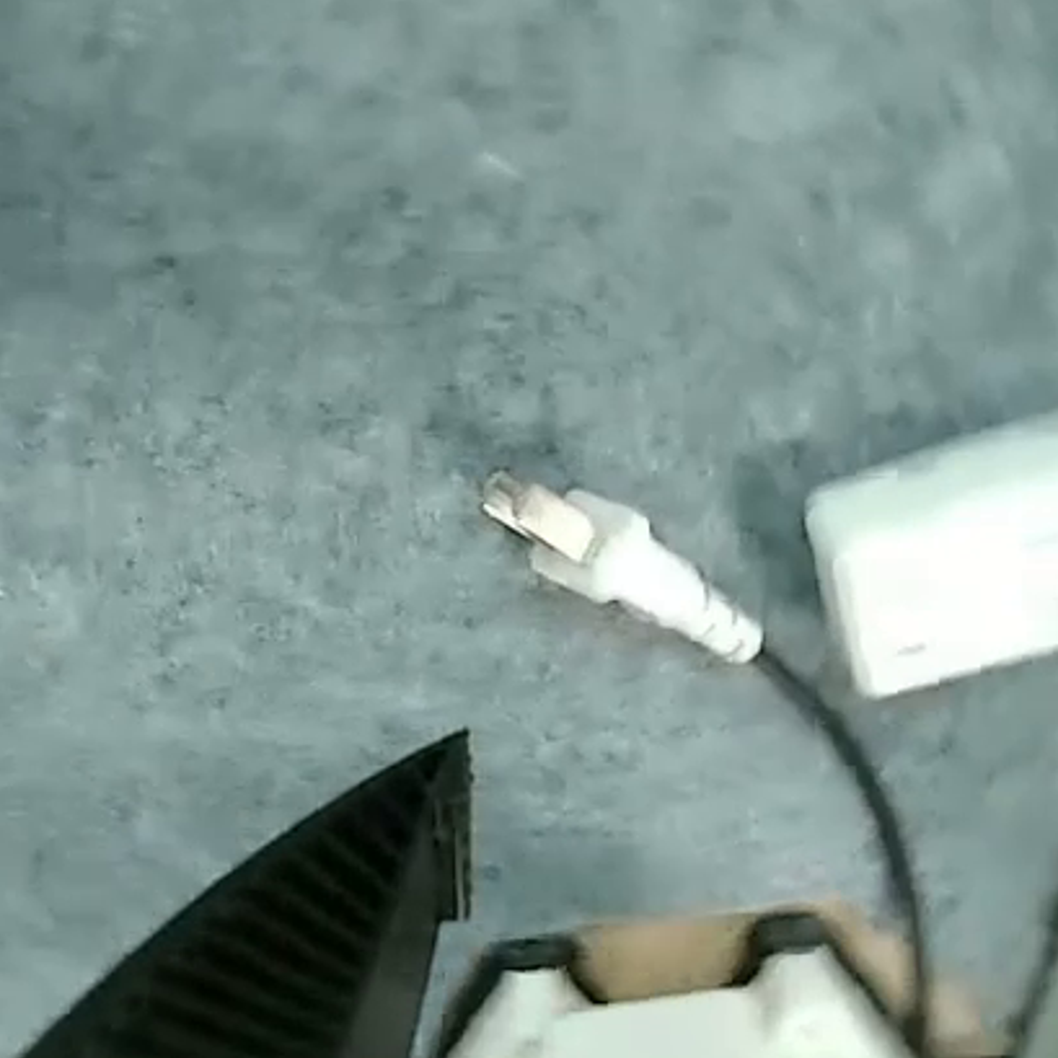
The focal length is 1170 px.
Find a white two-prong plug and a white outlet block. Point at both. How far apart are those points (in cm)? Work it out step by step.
White two-prong plug: at (619, 562), depth ≈ 17.8 cm
White outlet block: at (1002, 552), depth ≈ 17.2 cm
Difference across the image ≈ 5.6 cm
Depth difference = 17.8 − 17.2 = 0.6 cm
Total distance = √(difference across the image² + depth difference²) = √(5.6² + 0.6²) = 5.6 cm
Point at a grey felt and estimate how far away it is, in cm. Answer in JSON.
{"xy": [86, 371], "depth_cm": 17.7}
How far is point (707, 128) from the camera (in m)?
0.160
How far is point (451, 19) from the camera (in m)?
0.153
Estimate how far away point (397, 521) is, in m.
0.191
